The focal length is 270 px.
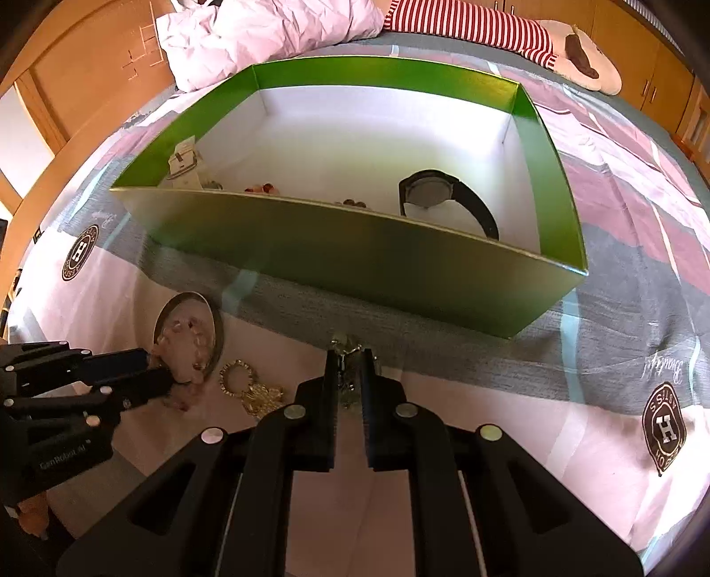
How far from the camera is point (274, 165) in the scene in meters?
0.218

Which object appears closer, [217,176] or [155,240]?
[155,240]

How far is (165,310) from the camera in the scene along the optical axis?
6.23 inches

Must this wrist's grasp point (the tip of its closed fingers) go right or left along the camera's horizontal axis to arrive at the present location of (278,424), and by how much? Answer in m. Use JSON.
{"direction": "left", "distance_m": 0.023}

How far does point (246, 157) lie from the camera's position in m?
0.230

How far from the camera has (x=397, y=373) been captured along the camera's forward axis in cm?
13.1

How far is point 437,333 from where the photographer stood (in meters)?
0.138

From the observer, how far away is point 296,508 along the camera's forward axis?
0.102 meters

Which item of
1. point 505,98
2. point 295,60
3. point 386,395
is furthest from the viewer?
point 295,60

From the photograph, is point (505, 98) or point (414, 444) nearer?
point (414, 444)

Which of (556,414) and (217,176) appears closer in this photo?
(556,414)

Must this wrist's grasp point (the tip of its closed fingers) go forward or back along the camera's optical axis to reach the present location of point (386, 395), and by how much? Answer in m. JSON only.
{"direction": "back", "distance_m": 0.039}

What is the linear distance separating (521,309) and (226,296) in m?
0.164

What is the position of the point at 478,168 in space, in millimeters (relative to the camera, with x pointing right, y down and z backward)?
(109, -103, -197)

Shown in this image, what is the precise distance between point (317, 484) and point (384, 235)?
0.387 ft

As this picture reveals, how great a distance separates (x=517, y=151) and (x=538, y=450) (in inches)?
8.24

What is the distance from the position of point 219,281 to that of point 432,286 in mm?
132

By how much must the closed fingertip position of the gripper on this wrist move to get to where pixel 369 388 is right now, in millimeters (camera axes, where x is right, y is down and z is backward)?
(6, -1, 36)

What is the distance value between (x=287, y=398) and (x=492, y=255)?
0.114 meters

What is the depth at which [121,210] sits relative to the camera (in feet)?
0.749

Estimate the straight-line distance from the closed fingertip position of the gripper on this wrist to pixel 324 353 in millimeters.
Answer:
18

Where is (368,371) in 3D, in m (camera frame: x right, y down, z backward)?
(0.007, 0.032, -0.104)

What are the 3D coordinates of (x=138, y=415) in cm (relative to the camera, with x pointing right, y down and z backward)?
(-13.9, 8.3, -12.5)

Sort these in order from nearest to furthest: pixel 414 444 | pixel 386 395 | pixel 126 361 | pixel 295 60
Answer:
1. pixel 414 444
2. pixel 386 395
3. pixel 126 361
4. pixel 295 60

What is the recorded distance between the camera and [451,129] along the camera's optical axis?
0.220 metres

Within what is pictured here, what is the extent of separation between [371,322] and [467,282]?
2.33 inches

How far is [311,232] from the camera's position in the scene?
10.7 cm
